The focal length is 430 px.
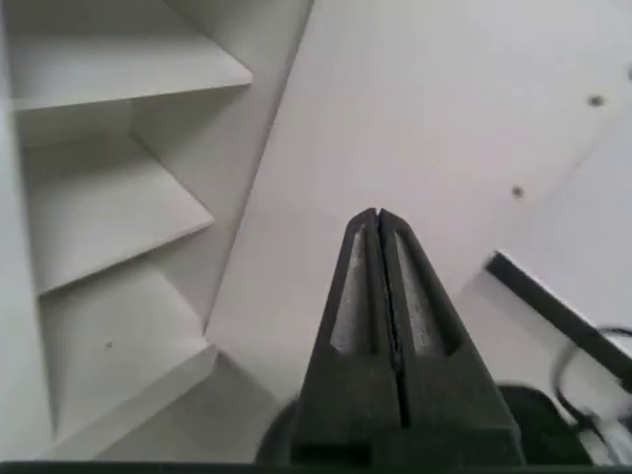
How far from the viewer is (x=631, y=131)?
2.903 ft

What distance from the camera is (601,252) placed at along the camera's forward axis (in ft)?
3.304

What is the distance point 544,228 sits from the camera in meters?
1.069

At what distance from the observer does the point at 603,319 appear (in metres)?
1.049

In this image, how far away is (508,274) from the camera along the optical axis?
3.831ft

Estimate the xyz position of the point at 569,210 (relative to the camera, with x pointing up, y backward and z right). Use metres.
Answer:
(0.067, -1.019, 0.627)

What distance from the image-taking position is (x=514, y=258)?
114.3 centimetres

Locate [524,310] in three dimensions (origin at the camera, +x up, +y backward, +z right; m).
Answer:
(-0.204, -1.155, 0.581)

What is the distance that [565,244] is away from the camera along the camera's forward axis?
41.36 inches

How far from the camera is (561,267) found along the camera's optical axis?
42.42 inches

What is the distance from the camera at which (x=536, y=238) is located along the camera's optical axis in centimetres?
109.0
